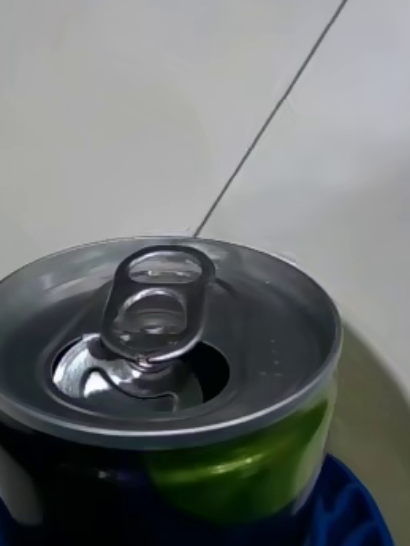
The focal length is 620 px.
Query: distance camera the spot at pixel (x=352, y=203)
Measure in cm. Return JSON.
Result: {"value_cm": 51.0}
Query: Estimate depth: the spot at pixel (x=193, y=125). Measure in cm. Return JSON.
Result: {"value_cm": 53.2}
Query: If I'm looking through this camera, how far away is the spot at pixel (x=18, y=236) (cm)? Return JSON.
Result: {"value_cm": 49.3}
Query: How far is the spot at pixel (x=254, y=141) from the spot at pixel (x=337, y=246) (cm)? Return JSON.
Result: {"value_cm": 11.5}
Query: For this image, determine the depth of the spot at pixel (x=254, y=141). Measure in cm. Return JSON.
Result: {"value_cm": 52.9}
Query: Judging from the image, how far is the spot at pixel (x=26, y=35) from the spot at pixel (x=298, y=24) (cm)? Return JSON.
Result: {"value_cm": 25.3}
